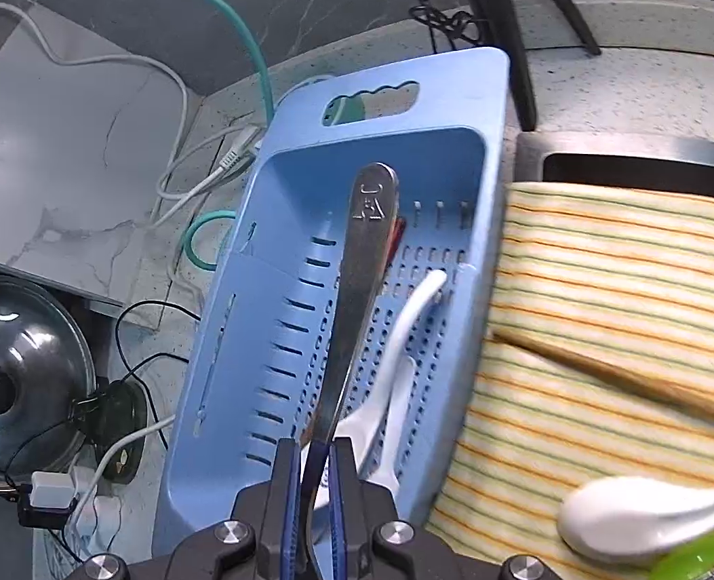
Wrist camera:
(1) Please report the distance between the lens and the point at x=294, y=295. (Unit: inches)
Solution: 12.3 in
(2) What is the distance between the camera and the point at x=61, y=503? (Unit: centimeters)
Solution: 35.7 cm
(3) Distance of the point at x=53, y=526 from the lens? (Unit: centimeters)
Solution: 34.9 cm
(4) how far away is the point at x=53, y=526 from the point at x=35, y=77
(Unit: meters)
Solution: 0.529 m
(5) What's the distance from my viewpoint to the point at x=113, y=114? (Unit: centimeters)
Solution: 39.3 cm
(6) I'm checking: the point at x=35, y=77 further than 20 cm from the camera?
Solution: yes
